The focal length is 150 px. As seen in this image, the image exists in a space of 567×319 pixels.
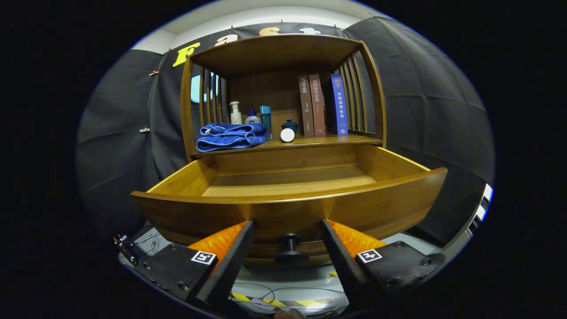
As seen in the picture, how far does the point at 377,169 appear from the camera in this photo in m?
0.34

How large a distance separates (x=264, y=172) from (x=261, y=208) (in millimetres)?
352

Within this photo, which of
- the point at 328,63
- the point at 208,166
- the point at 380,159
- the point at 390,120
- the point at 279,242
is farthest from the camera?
the point at 390,120

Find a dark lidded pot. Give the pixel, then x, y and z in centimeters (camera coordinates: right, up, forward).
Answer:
(290, 124), at (1.4, 17.7, 52.8)

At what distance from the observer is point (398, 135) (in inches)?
27.40

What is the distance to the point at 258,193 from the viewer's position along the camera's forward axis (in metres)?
0.35

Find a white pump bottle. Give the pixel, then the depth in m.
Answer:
(235, 114), 0.509 m

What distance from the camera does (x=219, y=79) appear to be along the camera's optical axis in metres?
0.48

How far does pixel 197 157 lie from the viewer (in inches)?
13.58

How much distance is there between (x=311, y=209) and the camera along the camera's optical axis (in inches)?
4.92

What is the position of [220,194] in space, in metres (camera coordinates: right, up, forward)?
(-0.175, -0.087, 0.350)

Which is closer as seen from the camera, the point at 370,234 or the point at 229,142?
the point at 370,234

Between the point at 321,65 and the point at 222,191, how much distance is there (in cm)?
70.2

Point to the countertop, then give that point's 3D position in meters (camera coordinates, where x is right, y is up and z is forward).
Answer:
(318, 141), at (0.082, 0.071, 0.359)

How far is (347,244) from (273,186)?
0.30 metres

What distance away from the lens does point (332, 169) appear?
45.6cm

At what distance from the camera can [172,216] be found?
0.424ft

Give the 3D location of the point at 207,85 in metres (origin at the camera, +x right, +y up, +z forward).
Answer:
(-0.290, 0.335, 0.389)

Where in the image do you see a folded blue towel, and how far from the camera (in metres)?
(233, 135), 0.339 metres

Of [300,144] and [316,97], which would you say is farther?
[316,97]

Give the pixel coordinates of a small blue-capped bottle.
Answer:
(252, 117)

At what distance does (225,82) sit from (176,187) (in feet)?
1.97
